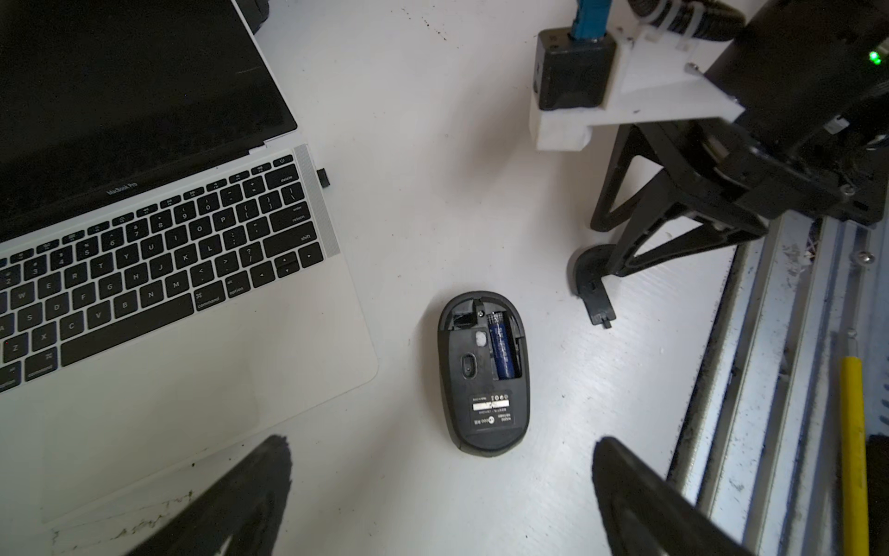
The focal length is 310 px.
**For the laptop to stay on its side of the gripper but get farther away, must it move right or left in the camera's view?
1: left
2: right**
1

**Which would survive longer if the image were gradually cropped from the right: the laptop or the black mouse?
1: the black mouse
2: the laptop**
2

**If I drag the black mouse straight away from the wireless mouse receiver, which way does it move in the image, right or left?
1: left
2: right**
2

